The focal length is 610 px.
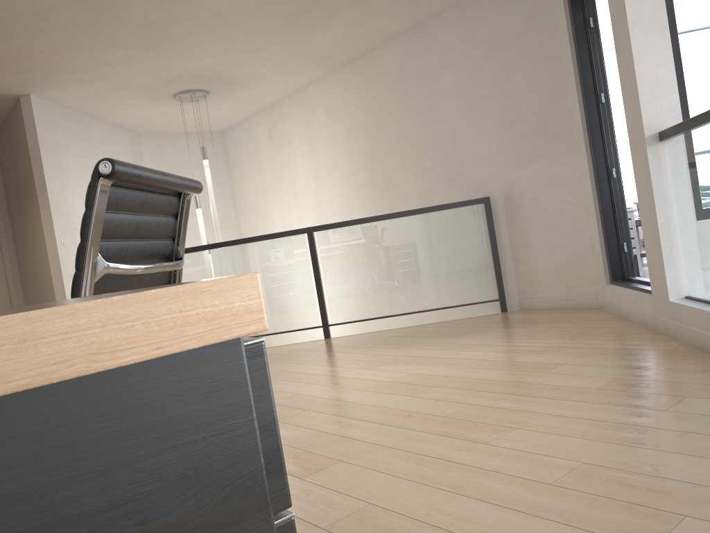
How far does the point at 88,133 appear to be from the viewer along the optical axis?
268 inches

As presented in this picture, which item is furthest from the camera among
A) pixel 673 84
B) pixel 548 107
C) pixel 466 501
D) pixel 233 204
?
pixel 233 204

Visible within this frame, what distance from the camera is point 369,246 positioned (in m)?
5.40

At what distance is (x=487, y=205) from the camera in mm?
5252

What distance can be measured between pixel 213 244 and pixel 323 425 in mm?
3152

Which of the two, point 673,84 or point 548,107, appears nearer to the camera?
point 673,84

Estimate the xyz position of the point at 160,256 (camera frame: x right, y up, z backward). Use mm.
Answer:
(-470, 24, -1485)

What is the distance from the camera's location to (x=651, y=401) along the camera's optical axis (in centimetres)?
233

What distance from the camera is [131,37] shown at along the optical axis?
490 centimetres

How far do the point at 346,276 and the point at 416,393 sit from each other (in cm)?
251

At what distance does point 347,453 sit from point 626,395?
113 cm

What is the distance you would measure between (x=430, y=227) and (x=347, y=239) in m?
0.73

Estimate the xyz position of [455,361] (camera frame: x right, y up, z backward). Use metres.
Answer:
(0.59, -0.56, -3.60)

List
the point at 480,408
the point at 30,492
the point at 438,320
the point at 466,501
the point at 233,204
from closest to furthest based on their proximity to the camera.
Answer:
the point at 30,492
the point at 466,501
the point at 480,408
the point at 438,320
the point at 233,204

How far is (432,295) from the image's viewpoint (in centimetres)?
536

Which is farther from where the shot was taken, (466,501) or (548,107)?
(548,107)

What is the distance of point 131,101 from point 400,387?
16.3 ft

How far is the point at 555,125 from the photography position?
15.6 ft

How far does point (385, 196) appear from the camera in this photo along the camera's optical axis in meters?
6.39

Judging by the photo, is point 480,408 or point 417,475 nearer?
point 417,475

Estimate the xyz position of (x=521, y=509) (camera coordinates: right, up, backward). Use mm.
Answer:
(442, -643, -1631)

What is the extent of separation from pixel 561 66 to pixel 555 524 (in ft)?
12.9

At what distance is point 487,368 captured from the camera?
10.9 ft
